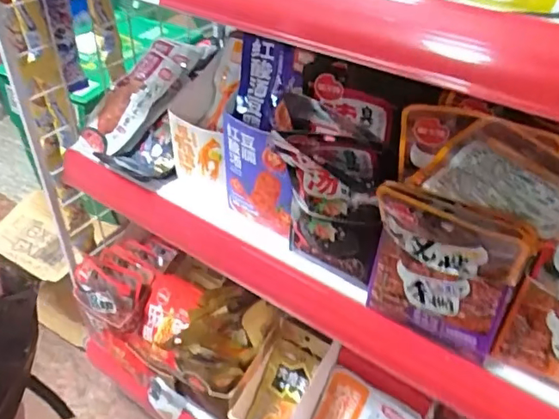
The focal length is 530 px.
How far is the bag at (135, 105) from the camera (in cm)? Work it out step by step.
Edge pixels: (187, 43), (88, 156)
Physical size ≈ 18.3 cm
Size in the image = √((187 - 88)² + (156 - 43)²) = 150 px
Depth = focal length × physical size / size in the image = 530 × 18.3 / 150 = 64.7 cm
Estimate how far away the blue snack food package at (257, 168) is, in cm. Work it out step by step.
Edge pixels: (224, 114), (287, 237)
Physical size ≈ 12.8 cm
Size in the image = √((287 - 224)² + (237 - 114)²) = 138 px
Depth = focal length × physical size / size in the image = 530 × 12.8 / 138 = 49.2 cm
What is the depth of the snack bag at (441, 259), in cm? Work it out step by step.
Edge pixels: (377, 191), (529, 261)
Physical size ≈ 11.6 cm
Size in the image = √((529 - 377)² + (261 - 191)²) = 167 px
Depth = focal length × physical size / size in the image = 530 × 11.6 / 167 = 36.8 cm
